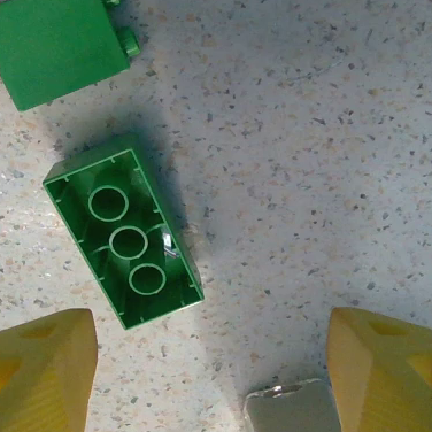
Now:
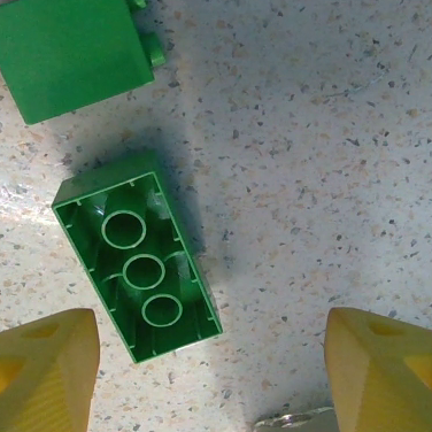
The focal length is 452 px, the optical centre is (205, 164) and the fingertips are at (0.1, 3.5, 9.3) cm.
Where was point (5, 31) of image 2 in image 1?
out of view
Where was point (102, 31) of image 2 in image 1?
[81, 26]
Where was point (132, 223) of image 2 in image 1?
[116, 197]
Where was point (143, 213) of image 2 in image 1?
[126, 189]
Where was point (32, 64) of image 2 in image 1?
[23, 59]
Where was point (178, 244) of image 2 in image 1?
[158, 216]
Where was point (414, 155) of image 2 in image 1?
[378, 132]
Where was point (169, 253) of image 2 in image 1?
[152, 226]
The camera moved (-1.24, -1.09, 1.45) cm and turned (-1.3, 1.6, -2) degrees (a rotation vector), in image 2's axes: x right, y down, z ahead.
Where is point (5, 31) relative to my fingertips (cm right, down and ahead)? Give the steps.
Match in image 1: out of view, so can't triangulate
Estimated depth ~ 11.5 cm
Right of the camera = (x - centre x) * depth / focal length = (5 - 205) * 11.5 / 452 = -5.1 cm
Down from the camera = (y - centre y) * depth / focal length = (31 - 164) * 11.5 / 452 = -3.4 cm
Offset = (right, down, depth) - fingertips = (-5.1, -3.4, 11.5) - (0.1, 3.5, 9.3) = (-5.2, -6.9, 2.2) cm
If I closed now, would that point be between the fingertips? no
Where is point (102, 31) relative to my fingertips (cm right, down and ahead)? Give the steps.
Match in image 1: (81, 26)
Lens distortion: small
With the camera's turn undone = (81, 26) rotated by (1.3, -1.6, 2) degrees = (72, 9)
Shift in x = 72 - 102 = -30 px
Pixels from centre = 72 - 205 = -133 px
Depth = (focal length * move right - pixels from centre * move ahead) / shift = (452 * (-1.24) - (-133) * 1.45) / (-30) = (-560.48 - (-192.85)) / (-30) = -367.63 / (-30) = 12.3 cm
Right of the camera = (x - centre x) * depth / focal length = (102 - 205) * 12.3 / 452 = -2.8 cm
Down from the camera = (y - centre y) * depth / focal length = (31 - 164) * 12.3 / 452 = -3.6 cm
Offset = (right, down, depth) - fingertips = (-2.8, -3.6, 12.3) - (0.1, 3.5, 9.3) = (-2.9, -7.1, 3.0) cm
If I closed now, would that point be between the fingertips? no
